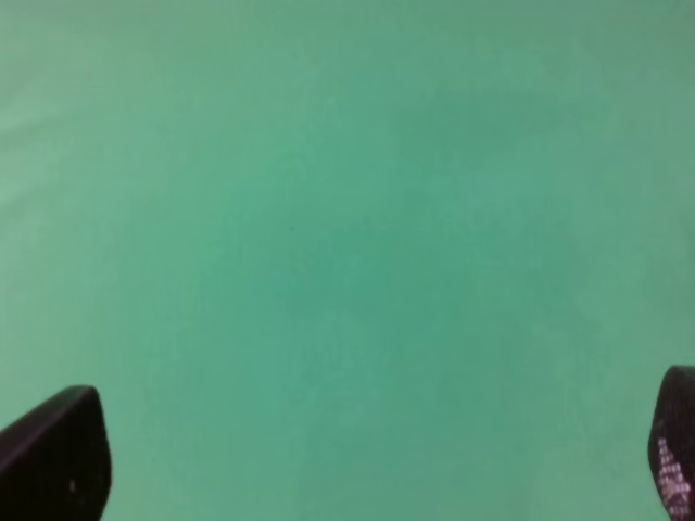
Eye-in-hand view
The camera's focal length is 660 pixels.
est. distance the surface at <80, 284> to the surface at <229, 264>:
84 millimetres
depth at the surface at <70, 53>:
456 millimetres
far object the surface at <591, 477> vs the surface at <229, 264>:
the surface at <229, 264>
